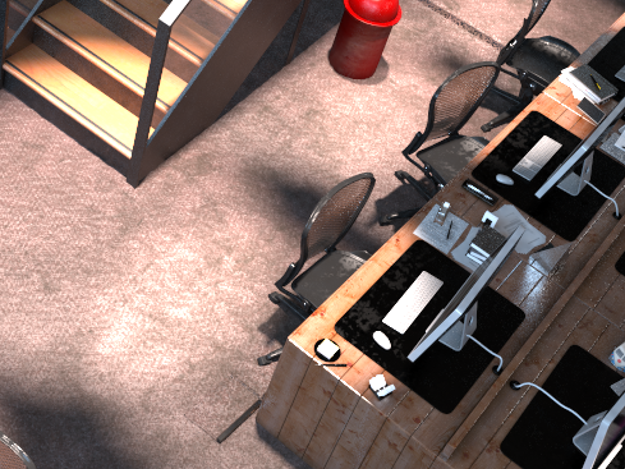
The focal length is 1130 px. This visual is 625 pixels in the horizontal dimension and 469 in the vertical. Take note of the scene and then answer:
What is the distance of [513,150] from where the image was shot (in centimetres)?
673

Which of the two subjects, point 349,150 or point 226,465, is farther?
point 349,150

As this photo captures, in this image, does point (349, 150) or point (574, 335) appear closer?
point (574, 335)

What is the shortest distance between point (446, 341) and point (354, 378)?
551 millimetres

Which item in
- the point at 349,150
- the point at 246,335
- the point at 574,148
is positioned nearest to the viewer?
the point at 246,335

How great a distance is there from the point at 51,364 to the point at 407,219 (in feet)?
8.11

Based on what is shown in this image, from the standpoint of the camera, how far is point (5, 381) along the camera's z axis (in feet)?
18.8

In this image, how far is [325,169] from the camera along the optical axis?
23.9ft

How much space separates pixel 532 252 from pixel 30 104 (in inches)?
125

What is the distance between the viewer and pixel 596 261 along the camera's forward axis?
617 centimetres

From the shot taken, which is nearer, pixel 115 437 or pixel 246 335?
pixel 115 437

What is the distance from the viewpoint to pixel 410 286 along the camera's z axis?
5.82 meters

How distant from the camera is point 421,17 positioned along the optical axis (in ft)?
28.4

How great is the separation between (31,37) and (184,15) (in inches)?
58.2

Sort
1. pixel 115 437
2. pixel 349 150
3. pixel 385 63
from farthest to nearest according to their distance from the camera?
1. pixel 385 63
2. pixel 349 150
3. pixel 115 437

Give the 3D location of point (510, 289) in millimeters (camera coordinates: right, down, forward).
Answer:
(1032, 282, 6007)

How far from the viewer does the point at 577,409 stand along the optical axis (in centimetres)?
559

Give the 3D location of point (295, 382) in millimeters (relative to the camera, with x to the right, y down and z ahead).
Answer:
(-82, 714, 5575)

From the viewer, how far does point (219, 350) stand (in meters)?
6.18

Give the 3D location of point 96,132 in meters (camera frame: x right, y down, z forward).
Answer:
(-1.29, -0.61, 6.72)

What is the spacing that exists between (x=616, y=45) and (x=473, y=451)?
3.59 metres

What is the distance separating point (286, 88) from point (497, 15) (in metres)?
2.16

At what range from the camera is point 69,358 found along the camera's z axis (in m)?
5.92
